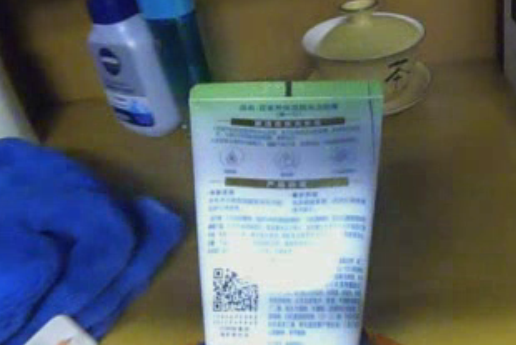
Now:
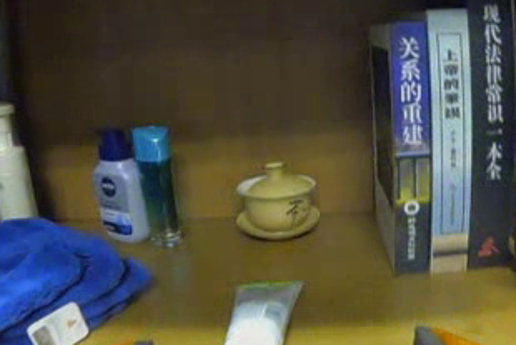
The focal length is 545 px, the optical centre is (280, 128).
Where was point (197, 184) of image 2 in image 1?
[239, 35]
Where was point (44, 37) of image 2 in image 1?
out of view
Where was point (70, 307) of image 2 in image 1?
[56, 323]
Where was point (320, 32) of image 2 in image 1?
out of view
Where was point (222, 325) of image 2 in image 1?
hidden
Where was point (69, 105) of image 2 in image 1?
out of view
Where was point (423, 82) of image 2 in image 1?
out of view
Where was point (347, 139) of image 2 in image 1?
out of view
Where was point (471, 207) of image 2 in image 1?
out of view
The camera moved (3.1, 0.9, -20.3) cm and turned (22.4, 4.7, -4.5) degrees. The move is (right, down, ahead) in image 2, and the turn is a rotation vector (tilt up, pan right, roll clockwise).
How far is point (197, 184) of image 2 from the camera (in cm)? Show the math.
In image 1: (239, 35)
Lens distortion: too large to triangulate
Depth ≈ 64.3 cm
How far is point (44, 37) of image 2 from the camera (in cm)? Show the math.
In image 1: out of view, so can't triangulate
Depth ≈ 61.9 cm
